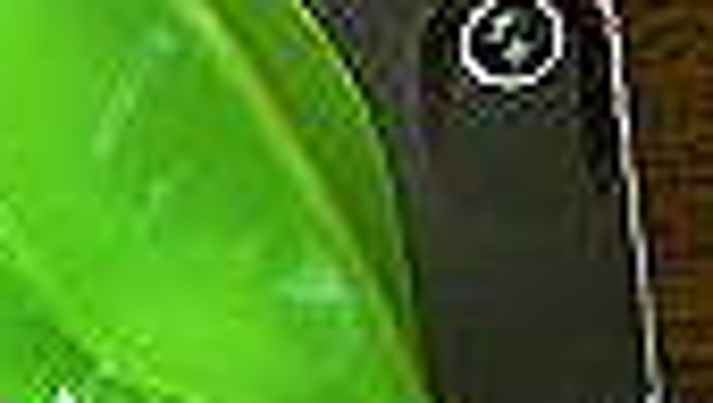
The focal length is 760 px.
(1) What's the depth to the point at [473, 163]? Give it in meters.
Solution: Approx. 0.442 meters
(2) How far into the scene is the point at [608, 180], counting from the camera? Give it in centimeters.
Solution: Approx. 43.1 centimeters
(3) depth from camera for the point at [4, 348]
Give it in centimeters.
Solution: Approx. 18.3 centimeters
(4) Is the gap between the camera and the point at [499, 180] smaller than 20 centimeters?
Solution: No
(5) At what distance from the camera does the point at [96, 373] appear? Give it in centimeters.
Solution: Approx. 18.8 centimeters
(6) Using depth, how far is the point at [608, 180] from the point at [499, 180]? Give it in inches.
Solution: Approx. 2.2 inches
